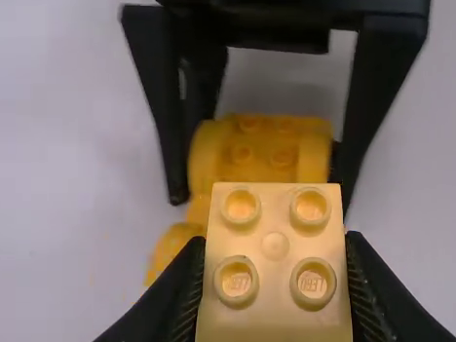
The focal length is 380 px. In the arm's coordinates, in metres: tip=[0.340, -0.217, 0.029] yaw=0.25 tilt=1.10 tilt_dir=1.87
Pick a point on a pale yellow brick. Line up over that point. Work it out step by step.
Pale yellow brick: at (275, 247)
Where the gripper would land: (275, 256)
Offset right in the picture ≈ 0.000 m
Offset up in the picture ≈ 0.001 m
Picture right, in the arm's axes = (cos(yaw), sin(yaw)) = (cos(0.25), sin(0.25)) = (0.969, 0.247)
Picture up, in the arm's axes = (-sin(yaw), cos(yaw)) = (-0.247, 0.969)
Move = offset right × picture right + offset up × picture up = 0.000 × (0.969, 0.247) + 0.001 × (-0.247, 0.969) = (0.000, 0.001) m
New position = tip + move = (0.340, -0.217) + (0.000, 0.001) = (0.340, -0.216) m
Length of the move = √(0.000² + 0.001²) = 0.001 m
Lined up already (within 0.02 m)? 0.001 < 0.02, so yes
